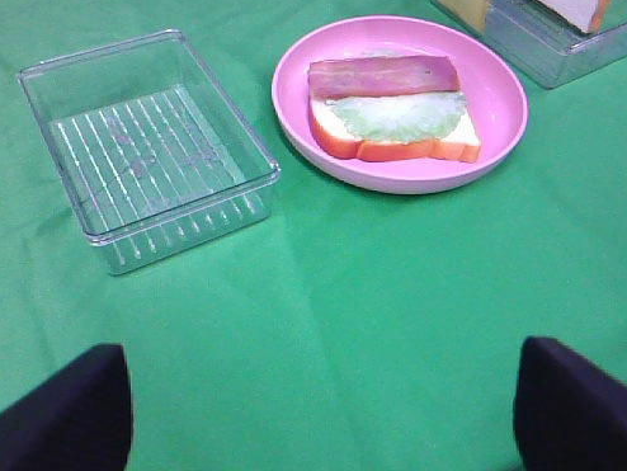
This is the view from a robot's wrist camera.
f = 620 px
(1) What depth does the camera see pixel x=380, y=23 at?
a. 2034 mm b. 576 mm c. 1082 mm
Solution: b. 576 mm
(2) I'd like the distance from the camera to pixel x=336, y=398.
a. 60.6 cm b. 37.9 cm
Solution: b. 37.9 cm
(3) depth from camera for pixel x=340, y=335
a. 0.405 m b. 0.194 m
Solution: a. 0.405 m
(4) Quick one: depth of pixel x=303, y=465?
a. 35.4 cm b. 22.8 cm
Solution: a. 35.4 cm
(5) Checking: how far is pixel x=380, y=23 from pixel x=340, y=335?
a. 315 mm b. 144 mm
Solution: a. 315 mm
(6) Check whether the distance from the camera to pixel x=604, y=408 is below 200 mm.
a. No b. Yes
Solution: b. Yes
